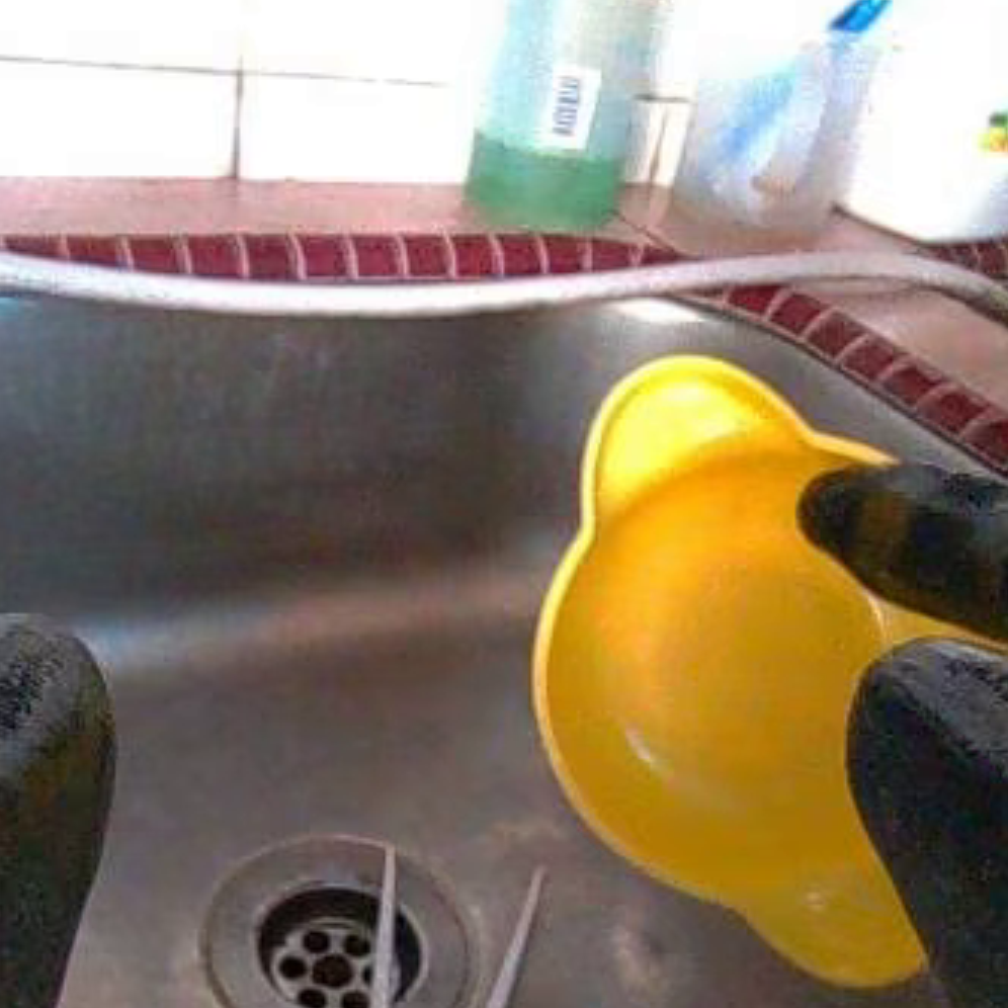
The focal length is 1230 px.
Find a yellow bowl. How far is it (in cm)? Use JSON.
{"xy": [705, 645], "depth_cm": 29.0}
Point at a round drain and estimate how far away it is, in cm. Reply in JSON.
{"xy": [296, 918], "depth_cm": 41.0}
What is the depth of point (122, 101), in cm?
43.7
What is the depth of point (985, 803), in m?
0.083
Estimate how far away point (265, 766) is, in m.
0.453
